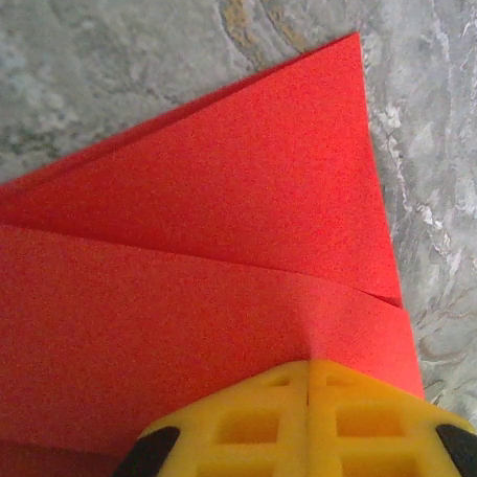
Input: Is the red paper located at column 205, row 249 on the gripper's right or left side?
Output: Left
